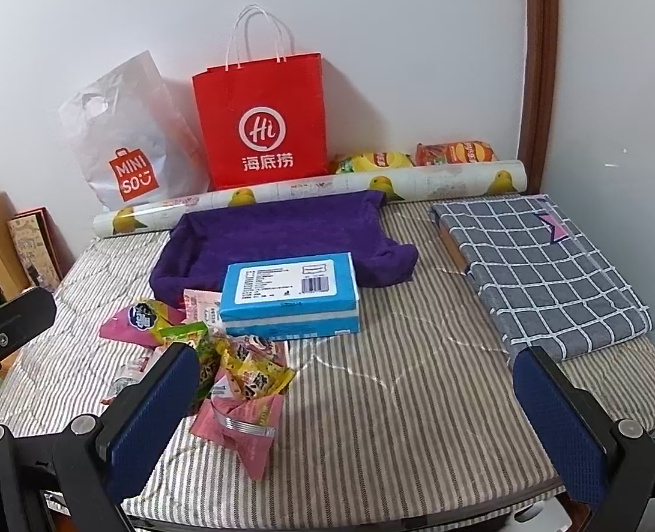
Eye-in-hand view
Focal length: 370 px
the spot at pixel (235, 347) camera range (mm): 351
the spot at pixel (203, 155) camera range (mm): 707
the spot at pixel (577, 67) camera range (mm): 523
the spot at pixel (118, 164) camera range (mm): 613
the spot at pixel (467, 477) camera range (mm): 273
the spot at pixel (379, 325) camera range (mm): 434
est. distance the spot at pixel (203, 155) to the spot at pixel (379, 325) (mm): 512
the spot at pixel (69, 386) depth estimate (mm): 375
